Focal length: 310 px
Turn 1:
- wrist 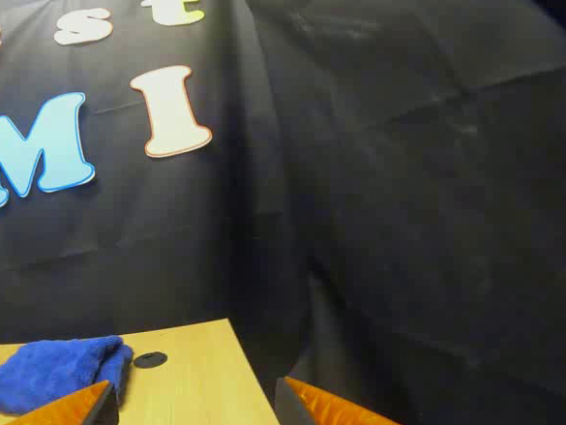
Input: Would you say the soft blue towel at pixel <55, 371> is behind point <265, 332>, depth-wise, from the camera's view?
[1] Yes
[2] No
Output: [2] No
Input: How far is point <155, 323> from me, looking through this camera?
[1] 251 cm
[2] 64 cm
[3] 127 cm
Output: [2] 64 cm
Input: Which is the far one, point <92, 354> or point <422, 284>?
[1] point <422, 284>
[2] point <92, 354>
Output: [1] point <422, 284>
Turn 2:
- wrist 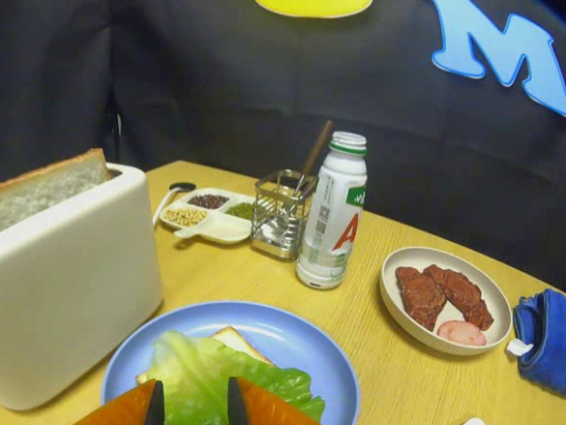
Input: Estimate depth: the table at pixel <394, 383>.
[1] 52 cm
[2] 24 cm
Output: [2] 24 cm
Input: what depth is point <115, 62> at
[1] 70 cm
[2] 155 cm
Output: [1] 70 cm
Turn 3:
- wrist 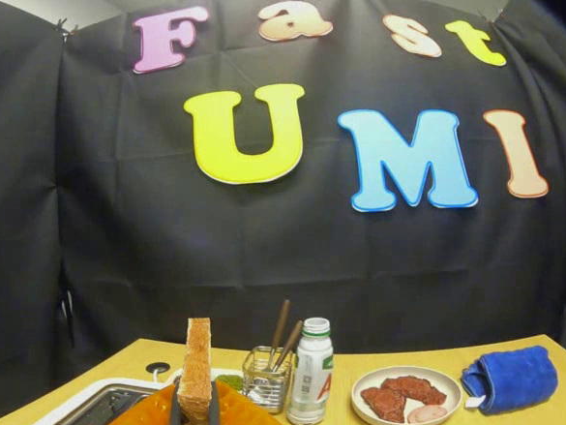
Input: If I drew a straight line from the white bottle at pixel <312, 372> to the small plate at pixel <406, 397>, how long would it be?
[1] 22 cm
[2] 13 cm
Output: [1] 22 cm
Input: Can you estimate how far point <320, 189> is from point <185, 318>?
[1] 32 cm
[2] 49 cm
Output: [2] 49 cm
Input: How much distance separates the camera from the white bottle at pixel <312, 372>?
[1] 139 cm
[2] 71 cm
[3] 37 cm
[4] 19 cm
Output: [3] 37 cm
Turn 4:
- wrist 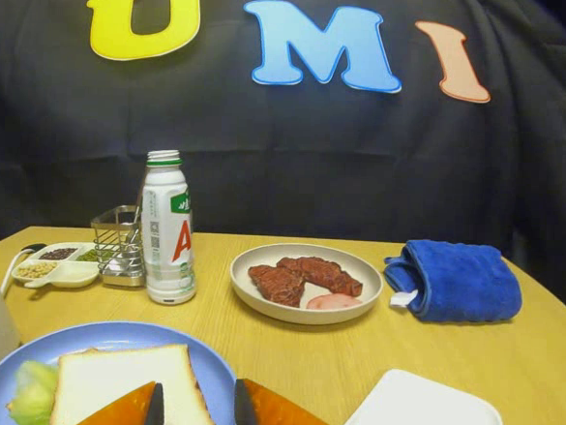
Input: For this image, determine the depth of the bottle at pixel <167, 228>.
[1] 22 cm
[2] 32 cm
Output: [2] 32 cm
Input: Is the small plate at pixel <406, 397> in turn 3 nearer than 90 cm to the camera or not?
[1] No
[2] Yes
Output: [2] Yes
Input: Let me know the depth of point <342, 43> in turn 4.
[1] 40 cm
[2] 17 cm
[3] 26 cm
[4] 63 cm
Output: [4] 63 cm
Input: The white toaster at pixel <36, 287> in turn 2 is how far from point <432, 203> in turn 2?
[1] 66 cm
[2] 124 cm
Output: [1] 66 cm
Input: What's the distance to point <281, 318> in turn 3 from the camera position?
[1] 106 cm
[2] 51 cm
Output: [2] 51 cm
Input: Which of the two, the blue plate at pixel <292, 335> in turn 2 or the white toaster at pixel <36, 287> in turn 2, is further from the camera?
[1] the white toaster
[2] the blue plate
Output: [2] the blue plate
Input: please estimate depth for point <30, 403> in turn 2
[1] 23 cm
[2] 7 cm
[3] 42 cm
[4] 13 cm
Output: [4] 13 cm
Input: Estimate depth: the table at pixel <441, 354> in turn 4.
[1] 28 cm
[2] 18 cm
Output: [1] 28 cm
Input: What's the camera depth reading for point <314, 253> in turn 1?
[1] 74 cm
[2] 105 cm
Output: [1] 74 cm
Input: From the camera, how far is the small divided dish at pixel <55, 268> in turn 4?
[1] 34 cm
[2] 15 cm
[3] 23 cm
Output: [1] 34 cm
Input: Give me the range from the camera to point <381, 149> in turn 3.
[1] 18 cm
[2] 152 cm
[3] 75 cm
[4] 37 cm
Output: [3] 75 cm
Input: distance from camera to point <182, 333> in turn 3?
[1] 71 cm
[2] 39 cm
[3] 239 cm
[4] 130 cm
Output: [1] 71 cm
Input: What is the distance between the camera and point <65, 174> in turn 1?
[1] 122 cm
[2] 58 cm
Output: [2] 58 cm
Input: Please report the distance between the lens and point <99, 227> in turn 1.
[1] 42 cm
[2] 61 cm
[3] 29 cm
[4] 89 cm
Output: [2] 61 cm
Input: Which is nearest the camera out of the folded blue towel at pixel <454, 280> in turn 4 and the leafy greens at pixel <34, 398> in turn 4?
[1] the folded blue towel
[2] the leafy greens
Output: [2] the leafy greens
